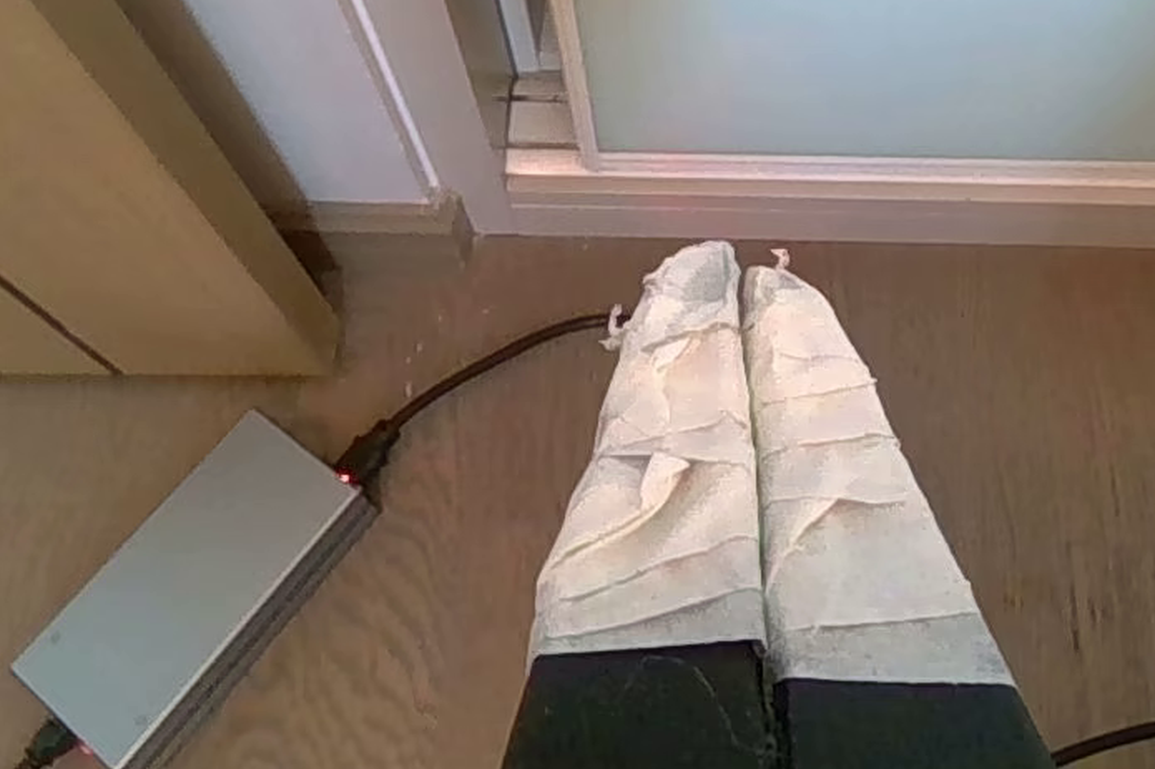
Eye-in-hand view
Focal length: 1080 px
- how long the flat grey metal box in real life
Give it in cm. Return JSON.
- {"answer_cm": 21.5}
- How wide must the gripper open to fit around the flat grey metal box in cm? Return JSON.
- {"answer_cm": 11.3}
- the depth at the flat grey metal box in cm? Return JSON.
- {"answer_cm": 67.0}
